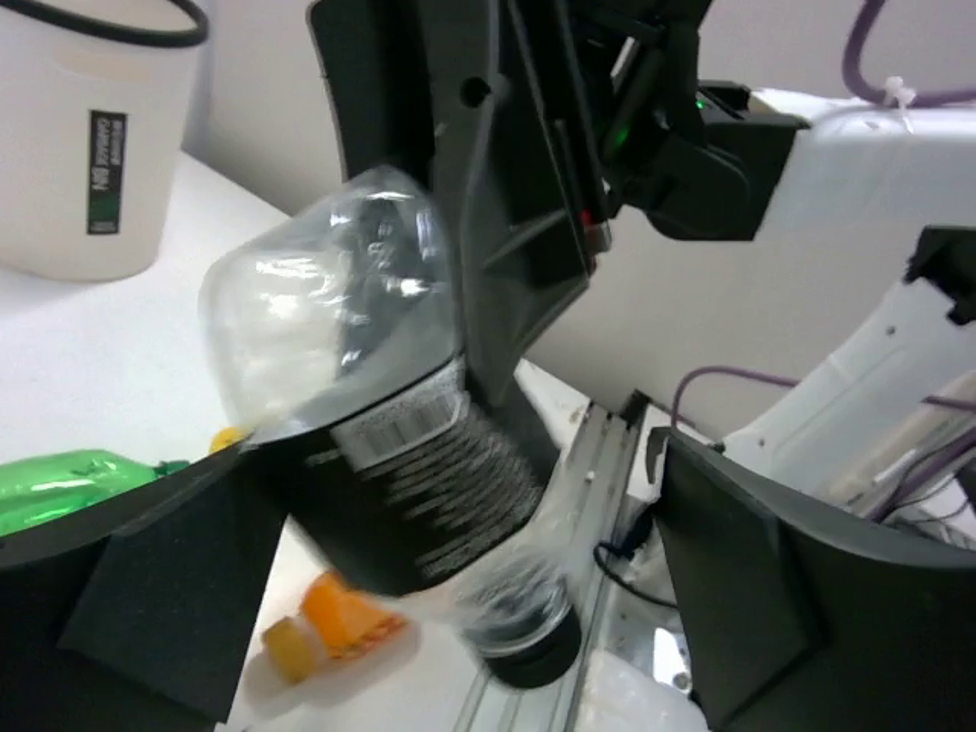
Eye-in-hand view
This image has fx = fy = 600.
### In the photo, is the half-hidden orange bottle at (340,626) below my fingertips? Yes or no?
Yes.

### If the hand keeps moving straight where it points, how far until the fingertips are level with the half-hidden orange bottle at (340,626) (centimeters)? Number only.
3.1

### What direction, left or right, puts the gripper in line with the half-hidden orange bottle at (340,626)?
left

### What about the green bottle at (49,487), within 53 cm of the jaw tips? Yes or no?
Yes.

